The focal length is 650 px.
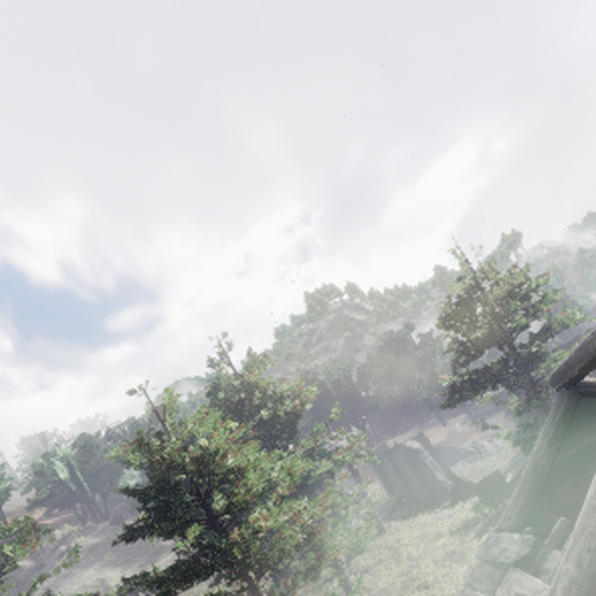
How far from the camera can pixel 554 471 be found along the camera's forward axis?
9.79m

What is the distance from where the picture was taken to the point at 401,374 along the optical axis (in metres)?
76.0

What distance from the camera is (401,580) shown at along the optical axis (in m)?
25.9

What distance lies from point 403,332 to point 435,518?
152 ft

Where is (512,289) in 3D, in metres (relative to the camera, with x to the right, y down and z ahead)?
(8.55, -0.26, 24.91)

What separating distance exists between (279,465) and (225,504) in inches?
57.4

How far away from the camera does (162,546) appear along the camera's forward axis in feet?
231

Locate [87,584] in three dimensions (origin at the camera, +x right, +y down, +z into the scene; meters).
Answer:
(-15.26, 21.60, 49.07)

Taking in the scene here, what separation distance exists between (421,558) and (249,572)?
15231 millimetres

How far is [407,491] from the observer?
4345 centimetres

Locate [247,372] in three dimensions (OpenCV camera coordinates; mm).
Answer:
(-1711, 2969, 24839)

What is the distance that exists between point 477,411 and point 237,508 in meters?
56.0

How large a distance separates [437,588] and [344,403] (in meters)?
48.7

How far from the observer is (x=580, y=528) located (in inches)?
205

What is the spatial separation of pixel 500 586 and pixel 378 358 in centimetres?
6980

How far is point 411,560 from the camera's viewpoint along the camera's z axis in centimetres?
2801

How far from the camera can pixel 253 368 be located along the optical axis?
1026 inches

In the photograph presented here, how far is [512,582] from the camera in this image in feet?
22.6
